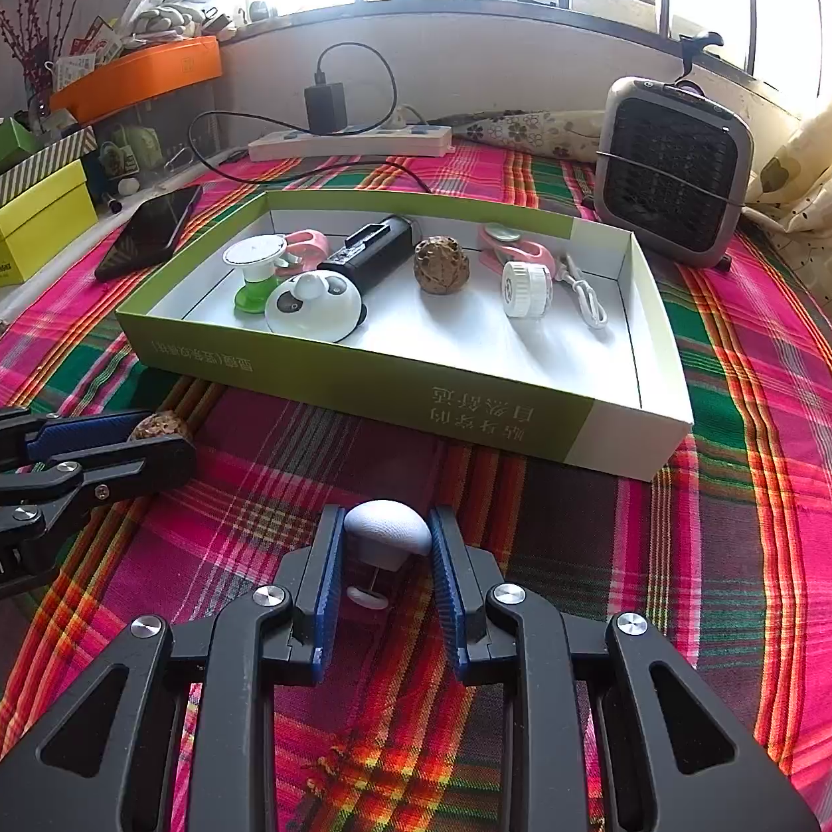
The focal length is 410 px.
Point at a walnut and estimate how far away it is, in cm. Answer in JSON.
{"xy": [443, 267], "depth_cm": 18.7}
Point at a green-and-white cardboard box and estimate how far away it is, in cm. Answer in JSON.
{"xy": [538, 396], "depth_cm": 11.6}
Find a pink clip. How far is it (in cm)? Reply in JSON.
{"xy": [306, 246], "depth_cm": 21.2}
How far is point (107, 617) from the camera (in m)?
0.108
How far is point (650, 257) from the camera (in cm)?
23.8
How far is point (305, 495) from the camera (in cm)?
13.9
